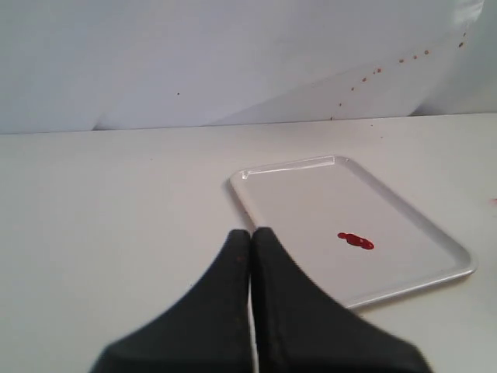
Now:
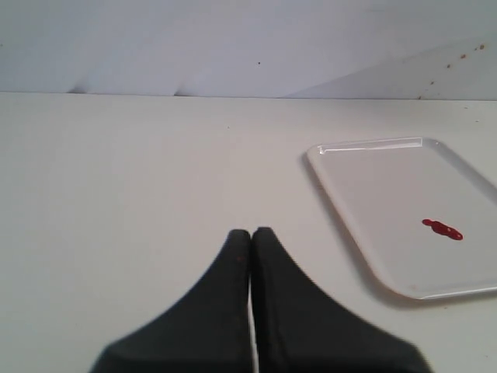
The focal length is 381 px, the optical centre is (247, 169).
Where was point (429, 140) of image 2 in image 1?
[340, 157]
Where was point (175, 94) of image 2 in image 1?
[93, 129]
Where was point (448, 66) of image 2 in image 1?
[352, 89]
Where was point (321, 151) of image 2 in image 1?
[244, 176]
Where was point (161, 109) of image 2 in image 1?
[79, 146]
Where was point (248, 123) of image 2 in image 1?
[171, 154]
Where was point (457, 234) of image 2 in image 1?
[369, 244]
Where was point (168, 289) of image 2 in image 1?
[89, 338]
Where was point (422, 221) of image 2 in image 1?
[338, 235]
